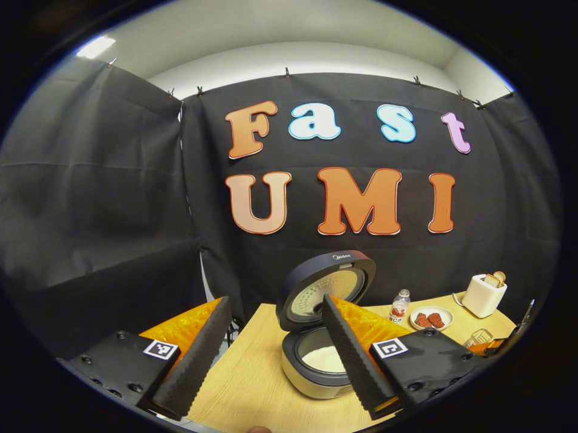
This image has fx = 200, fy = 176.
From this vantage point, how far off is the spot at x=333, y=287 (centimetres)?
Somewhere near 37 cm.

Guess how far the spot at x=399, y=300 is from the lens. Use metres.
Looks like 0.50 m.

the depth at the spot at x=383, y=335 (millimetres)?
Close to 79 mm.

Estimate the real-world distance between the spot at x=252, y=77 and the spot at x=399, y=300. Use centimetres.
My estimate is 133 cm.

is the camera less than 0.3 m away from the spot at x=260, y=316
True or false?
false

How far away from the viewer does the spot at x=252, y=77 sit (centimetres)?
The depth is 78 cm.

